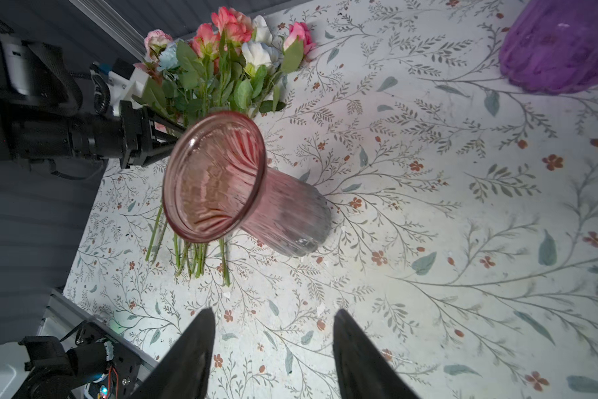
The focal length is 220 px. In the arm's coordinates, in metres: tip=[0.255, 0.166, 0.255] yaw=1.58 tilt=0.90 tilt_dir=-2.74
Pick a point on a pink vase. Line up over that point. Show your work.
Pink vase: at (224, 193)
Spot straight below the gripper: (349, 292)
Offset right in the image ~ -0.086 m
Offset up in the image ~ 0.092 m
Image right, in the arm's axes = (cos(yaw), sin(yaw)) = (cos(1.58), sin(1.58)) = (-0.009, 1.000)
Image up, in the arm's axes = (-sin(yaw), cos(yaw)) = (-1.000, -0.009)
Move = offset right * image right + offset up * image up = -0.086 * (-0.009, 1.000) + 0.092 * (-1.000, -0.009) = (-0.091, -0.087) m
Goal = tip + move = (0.255, 0.166) + (-0.091, -0.087) = (0.164, 0.079) m
Distance to move = sqrt((-0.091)**2 + (-0.087)**2) = 0.126 m
Lined up to begin with (within 0.02 m)? 0.126 >= 0.02, so no
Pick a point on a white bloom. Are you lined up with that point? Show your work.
White bloom: at (260, 54)
Spot straight below the gripper: (349, 292)
Offset right in the image ~ -0.101 m
Offset up in the image ~ 0.373 m
Image right, in the arm's axes = (cos(yaw), sin(yaw)) = (cos(1.58), sin(1.58)) = (-0.009, 1.000)
Image up, in the arm's axes = (-sin(yaw), cos(yaw)) = (-1.000, -0.009)
Move = offset right * image right + offset up * image up = -0.101 * (-0.009, 1.000) + 0.373 * (-1.000, -0.009) = (-0.372, -0.104) m
Goal = tip + move = (0.255, 0.166) + (-0.372, -0.104) = (-0.117, 0.062) m
Distance to move = sqrt((-0.372)**2 + (-0.104)**2) = 0.386 m
Lined up (within 0.02 m)? 0.386 >= 0.02, so no
